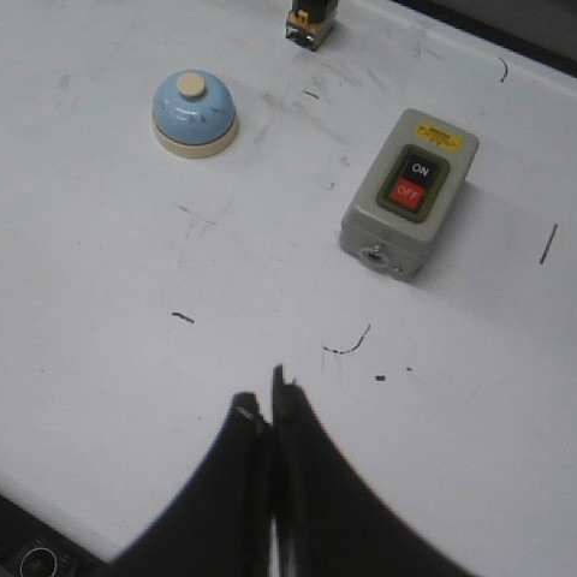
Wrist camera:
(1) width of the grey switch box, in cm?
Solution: About 5.4 cm.
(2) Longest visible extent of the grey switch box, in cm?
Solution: Somewhere around 10.8 cm.
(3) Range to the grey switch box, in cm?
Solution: The camera is 36.2 cm from the grey switch box.
